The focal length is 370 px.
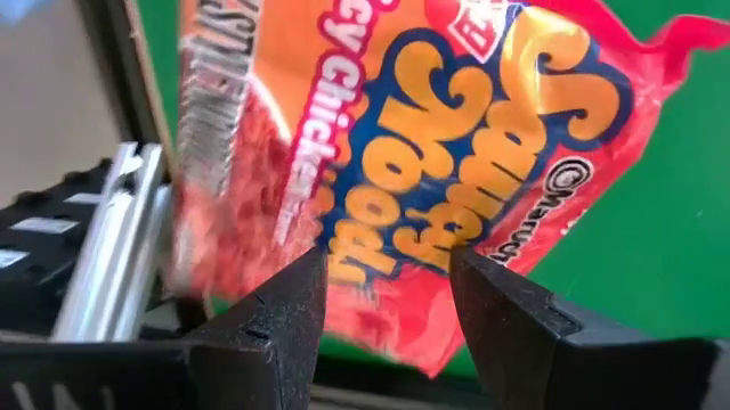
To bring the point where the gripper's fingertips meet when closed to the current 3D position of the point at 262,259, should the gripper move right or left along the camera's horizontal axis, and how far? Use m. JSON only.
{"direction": "left", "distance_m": 0.044}

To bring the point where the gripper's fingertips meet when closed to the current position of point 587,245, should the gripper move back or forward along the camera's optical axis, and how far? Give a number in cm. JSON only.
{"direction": "forward", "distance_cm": 2.7}

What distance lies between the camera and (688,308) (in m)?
0.141

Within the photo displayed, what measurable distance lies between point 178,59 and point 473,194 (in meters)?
0.112

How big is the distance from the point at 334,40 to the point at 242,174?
0.049 metres

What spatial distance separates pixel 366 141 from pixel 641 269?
0.117 m

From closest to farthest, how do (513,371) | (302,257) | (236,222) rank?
(513,371), (302,257), (236,222)

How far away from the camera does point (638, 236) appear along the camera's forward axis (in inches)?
5.16

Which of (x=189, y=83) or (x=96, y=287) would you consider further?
(x=96, y=287)

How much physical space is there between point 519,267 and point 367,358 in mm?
107

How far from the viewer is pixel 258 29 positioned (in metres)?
0.085

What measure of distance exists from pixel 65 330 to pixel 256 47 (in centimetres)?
11.6

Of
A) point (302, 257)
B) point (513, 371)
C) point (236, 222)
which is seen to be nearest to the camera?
point (513, 371)

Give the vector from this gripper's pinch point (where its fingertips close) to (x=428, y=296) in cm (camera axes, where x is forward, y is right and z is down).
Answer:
(1.1, 1.0, 1.1)

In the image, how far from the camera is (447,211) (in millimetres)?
103

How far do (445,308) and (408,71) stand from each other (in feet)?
0.246

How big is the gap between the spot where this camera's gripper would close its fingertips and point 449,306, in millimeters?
25

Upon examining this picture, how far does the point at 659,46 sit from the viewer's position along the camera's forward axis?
0.254ft

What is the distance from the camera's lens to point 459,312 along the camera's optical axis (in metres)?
0.100

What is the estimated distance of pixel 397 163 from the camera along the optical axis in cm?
9.7

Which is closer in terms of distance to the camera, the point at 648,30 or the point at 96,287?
the point at 648,30

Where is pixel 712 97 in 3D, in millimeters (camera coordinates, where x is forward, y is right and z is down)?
(107, 101, -31)

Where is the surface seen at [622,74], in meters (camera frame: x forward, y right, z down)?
(0.079, 0.056, -0.028)

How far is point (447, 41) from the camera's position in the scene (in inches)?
3.16

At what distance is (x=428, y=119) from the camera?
90mm

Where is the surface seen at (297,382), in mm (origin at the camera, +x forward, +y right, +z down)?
(71, -13, 34)

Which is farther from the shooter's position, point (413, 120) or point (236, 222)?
point (236, 222)
